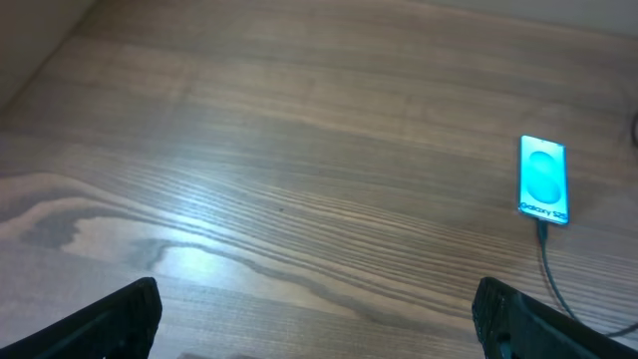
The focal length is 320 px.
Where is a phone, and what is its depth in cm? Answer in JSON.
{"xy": [543, 203], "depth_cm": 47.2}
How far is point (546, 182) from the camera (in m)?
0.489
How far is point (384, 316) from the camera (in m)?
0.395
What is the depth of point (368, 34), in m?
0.635
